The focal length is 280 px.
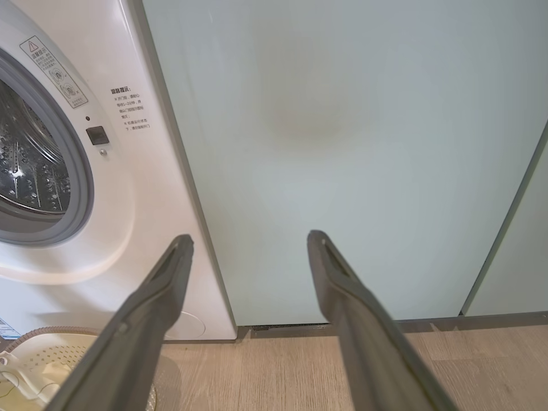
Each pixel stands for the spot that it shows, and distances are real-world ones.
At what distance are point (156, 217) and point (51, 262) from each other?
26.0 cm

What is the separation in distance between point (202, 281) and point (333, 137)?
0.311 meters

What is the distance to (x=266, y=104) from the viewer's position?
30.0 centimetres

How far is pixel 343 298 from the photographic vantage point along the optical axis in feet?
0.268

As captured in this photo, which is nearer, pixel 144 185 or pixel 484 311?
pixel 144 185

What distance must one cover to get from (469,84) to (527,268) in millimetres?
340

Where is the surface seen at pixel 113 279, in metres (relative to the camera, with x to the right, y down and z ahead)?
(-0.276, 0.128, 0.463)

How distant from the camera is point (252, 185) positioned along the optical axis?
0.359 metres

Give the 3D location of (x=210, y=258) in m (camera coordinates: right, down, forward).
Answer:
(-0.100, 0.084, 0.438)

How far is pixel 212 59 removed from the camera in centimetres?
27.3

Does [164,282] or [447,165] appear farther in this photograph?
[447,165]

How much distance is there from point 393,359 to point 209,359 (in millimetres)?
608

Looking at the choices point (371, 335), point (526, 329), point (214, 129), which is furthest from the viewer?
point (526, 329)

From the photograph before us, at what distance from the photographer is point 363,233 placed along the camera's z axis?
409mm

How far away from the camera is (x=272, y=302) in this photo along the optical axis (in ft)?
1.646

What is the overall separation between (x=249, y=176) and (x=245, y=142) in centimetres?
4.5

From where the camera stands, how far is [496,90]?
30.0cm

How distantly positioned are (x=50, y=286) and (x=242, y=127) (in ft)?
1.567

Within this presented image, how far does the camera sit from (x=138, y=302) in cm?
7.3

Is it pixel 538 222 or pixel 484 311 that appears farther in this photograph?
pixel 484 311

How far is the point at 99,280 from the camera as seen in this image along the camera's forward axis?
1.532ft

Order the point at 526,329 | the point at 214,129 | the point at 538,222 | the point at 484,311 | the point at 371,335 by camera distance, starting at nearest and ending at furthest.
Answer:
the point at 371,335 → the point at 214,129 → the point at 538,222 → the point at 484,311 → the point at 526,329

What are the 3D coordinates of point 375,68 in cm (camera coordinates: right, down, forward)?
(10.0, -13.6, 28.4)
